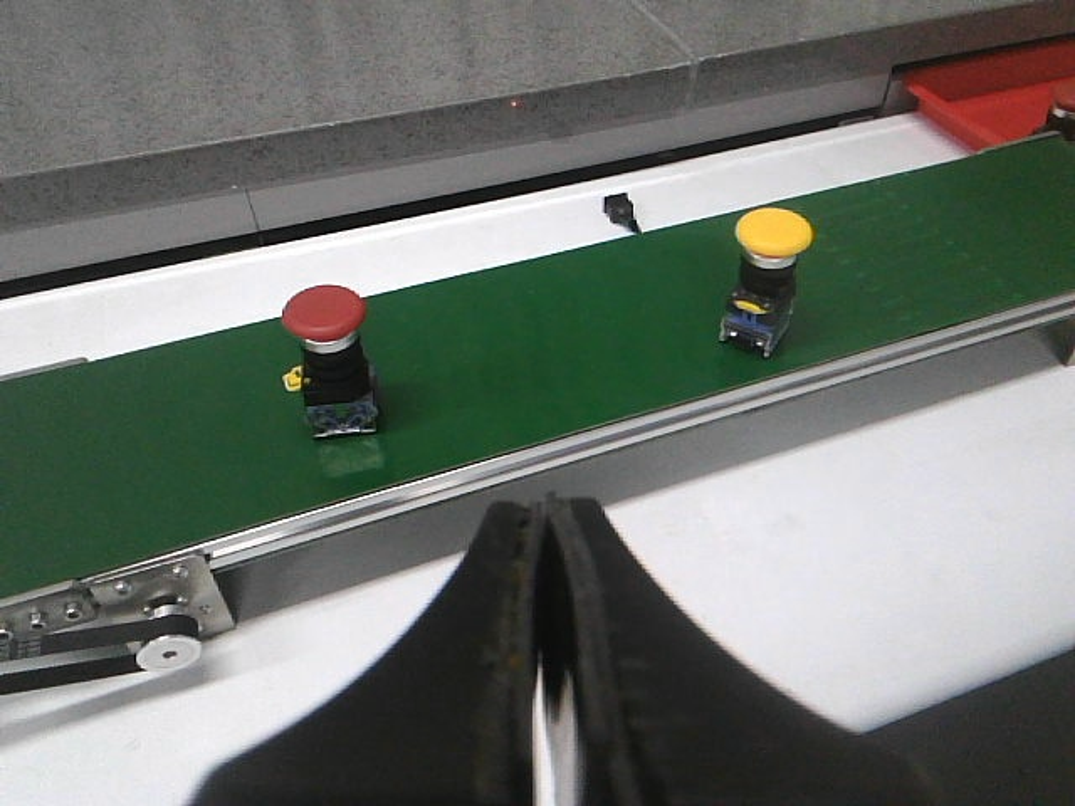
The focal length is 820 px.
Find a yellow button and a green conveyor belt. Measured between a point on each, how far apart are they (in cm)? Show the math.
Yellow button: pixel (770, 230), depth ≈ 42.0 cm
Green conveyor belt: pixel (162, 449), depth ≈ 42.2 cm
Difference in the image plane ≈ 32.9 cm
Depth difference = 42.2 - 42.0 = 0.2 cm
Distance = √(difference in the image plane² + depth difference²) = √(32.9² + 0.2²) = 32.9 cm
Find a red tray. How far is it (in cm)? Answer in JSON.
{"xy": [991, 99], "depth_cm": 80.8}
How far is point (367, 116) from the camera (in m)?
0.615
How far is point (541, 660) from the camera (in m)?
0.109
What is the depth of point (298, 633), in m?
0.423
